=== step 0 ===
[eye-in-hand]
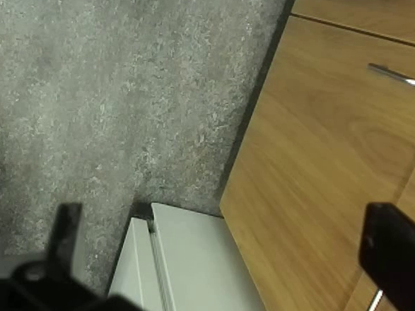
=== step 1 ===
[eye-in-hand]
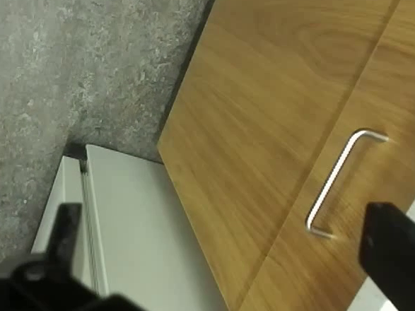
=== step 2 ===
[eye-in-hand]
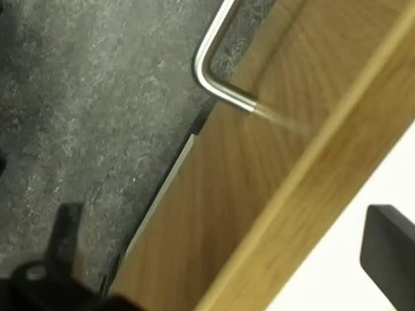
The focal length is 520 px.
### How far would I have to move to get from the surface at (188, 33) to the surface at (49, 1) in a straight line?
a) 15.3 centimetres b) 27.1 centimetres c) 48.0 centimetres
b

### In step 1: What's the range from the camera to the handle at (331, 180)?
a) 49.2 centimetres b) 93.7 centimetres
a

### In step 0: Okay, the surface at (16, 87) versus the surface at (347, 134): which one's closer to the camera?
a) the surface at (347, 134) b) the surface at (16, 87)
a

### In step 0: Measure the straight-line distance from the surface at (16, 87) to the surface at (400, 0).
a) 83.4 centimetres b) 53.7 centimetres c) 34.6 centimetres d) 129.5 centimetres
a

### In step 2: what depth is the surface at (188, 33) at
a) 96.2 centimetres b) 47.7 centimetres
a

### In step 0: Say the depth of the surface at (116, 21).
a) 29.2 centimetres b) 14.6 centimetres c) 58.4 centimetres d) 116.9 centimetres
d

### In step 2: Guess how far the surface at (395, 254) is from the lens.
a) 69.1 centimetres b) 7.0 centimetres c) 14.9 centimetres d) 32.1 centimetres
c

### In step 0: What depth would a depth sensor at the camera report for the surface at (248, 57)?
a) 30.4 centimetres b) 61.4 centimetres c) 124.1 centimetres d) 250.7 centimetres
c

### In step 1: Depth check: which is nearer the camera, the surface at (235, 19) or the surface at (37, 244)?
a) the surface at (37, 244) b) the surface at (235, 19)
b

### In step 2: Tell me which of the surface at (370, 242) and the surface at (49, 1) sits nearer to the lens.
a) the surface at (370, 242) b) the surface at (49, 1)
a

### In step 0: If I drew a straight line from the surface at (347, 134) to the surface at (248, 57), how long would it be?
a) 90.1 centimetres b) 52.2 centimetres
b

